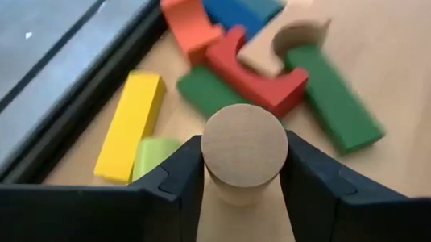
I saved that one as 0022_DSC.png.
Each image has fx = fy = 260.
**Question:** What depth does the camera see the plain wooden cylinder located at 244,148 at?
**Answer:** 0.085 m.

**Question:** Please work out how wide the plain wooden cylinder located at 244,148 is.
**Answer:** 0.028 m.

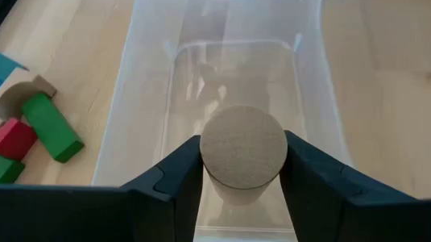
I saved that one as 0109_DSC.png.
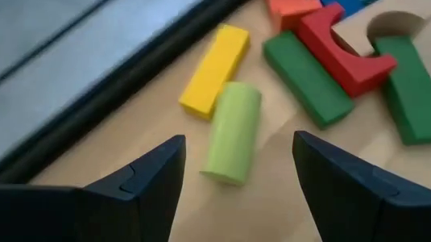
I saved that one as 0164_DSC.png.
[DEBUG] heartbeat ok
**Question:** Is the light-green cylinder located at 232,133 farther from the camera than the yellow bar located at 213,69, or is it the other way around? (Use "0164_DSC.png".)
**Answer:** The yellow bar.

